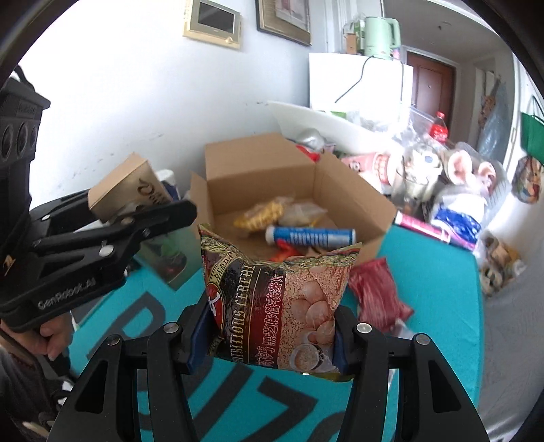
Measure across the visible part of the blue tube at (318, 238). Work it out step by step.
True span ≈ 14.4 cm
Endpoints: (265, 236), (355, 240)
Span in the image = sqrt((355 - 265)^2 + (240 - 236)^2) = 90 px
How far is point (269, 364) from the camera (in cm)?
7.8
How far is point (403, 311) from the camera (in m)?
0.241
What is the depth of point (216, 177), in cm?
38.5
